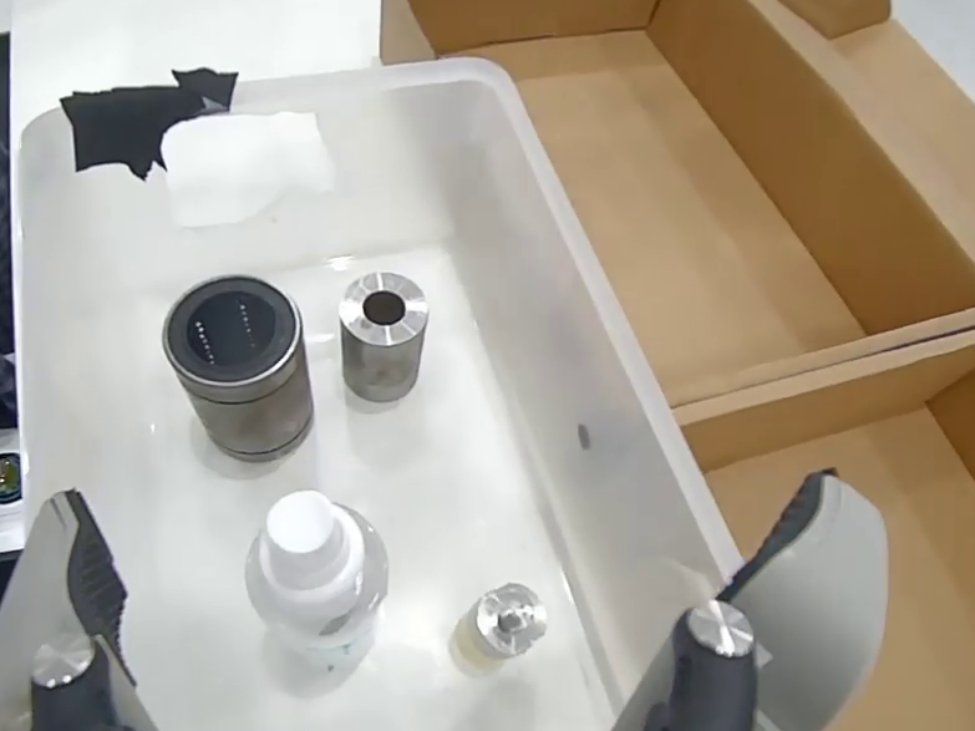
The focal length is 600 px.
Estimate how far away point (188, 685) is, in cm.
23.4
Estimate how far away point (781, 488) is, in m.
0.28
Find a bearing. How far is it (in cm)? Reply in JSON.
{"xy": [235, 369], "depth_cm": 21.3}
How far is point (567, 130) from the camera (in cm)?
37.6
